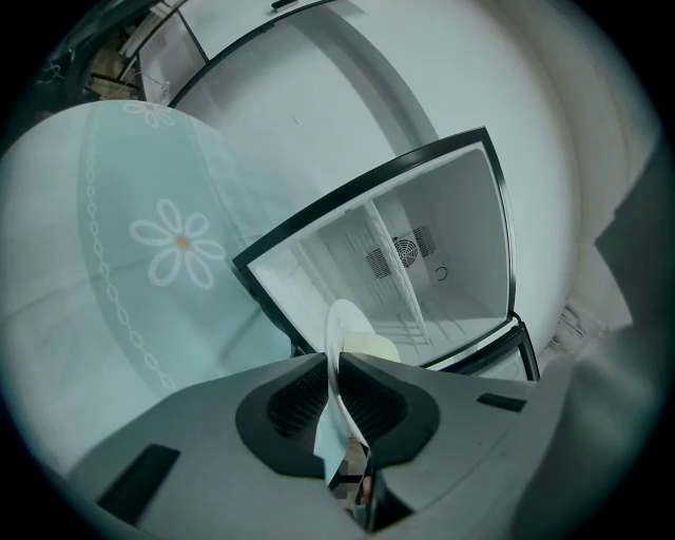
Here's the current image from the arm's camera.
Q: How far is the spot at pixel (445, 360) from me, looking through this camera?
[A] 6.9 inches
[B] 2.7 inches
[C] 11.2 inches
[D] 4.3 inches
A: C
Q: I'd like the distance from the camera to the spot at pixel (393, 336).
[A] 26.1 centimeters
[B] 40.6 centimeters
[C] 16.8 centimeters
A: B
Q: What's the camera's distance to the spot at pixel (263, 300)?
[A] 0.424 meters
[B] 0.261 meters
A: B
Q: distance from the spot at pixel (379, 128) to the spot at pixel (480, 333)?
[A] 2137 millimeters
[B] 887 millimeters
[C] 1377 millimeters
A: B
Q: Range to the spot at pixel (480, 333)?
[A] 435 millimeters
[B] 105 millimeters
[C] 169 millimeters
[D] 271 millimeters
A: D
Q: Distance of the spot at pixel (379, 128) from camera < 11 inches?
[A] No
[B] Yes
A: A
